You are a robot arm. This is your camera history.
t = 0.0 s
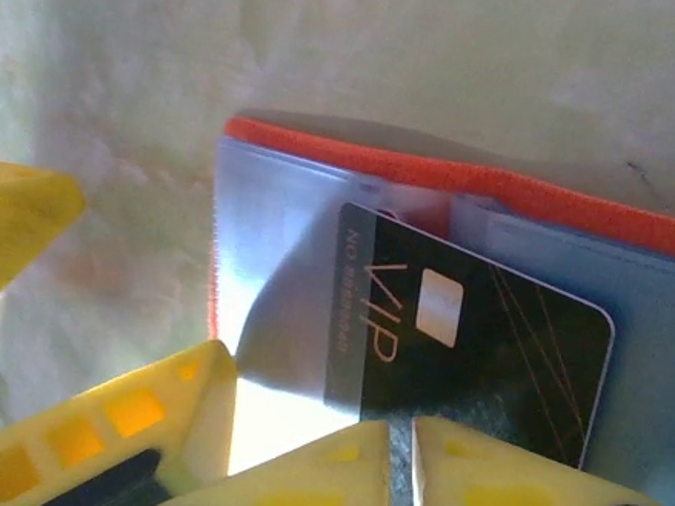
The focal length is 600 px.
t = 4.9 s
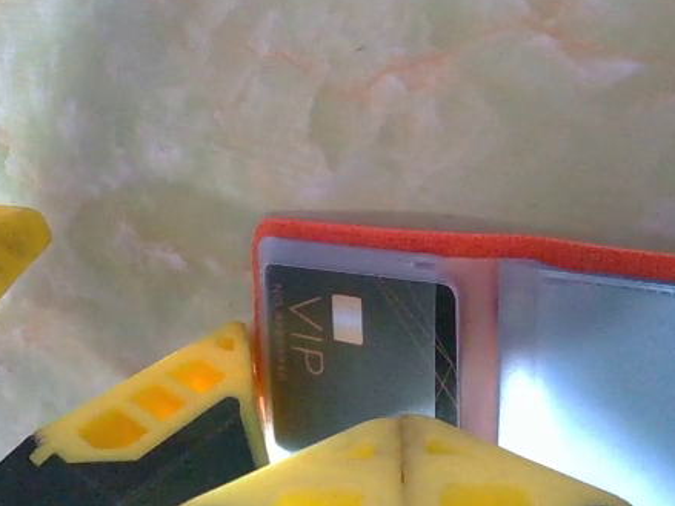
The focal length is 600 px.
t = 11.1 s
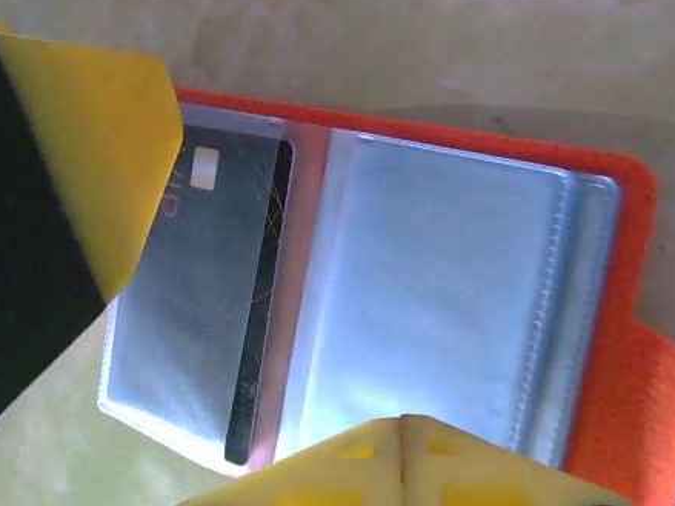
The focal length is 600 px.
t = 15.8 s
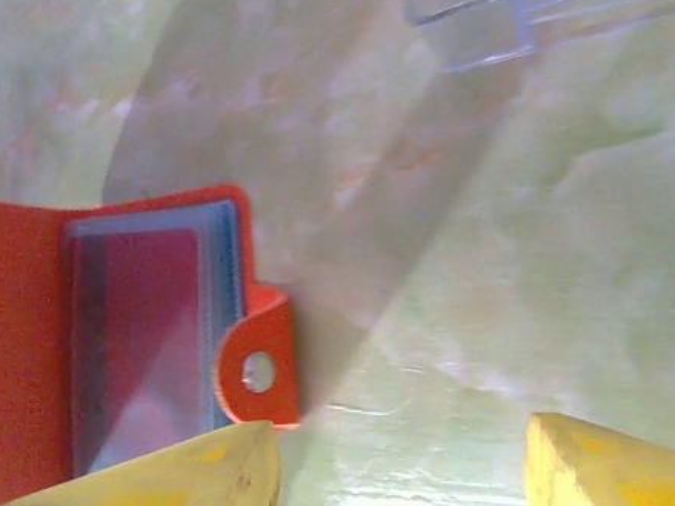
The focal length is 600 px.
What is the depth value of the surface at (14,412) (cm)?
18.9 cm
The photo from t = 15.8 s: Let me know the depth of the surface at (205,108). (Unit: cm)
18.7 cm
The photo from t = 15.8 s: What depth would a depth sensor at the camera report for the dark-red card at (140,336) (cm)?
19.7 cm
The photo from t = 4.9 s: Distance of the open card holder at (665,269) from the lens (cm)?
10.4 cm
